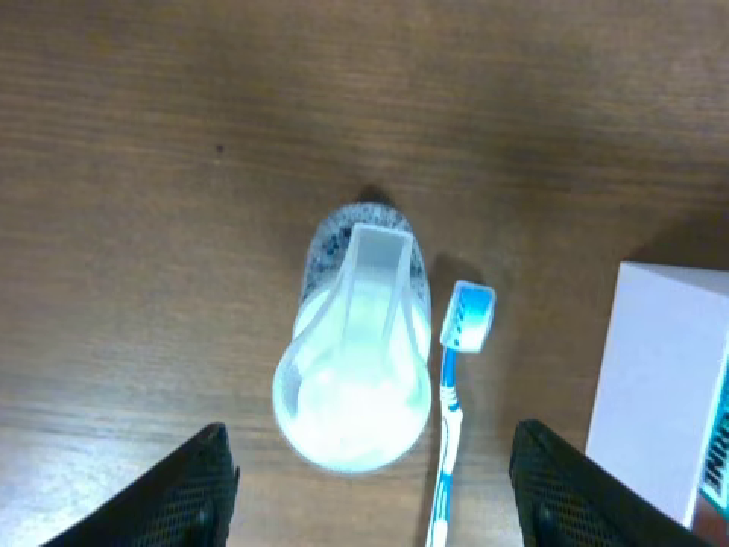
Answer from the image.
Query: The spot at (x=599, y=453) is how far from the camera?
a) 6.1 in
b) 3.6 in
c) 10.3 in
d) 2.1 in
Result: c
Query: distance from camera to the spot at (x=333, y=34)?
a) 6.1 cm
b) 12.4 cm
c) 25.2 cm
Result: c
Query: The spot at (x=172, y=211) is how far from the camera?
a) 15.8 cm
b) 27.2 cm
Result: b
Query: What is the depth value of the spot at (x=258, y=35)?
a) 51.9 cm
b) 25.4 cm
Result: b
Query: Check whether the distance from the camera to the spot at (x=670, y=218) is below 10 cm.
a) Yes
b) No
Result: b
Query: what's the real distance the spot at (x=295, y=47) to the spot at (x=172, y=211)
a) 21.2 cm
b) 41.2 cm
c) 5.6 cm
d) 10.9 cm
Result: d
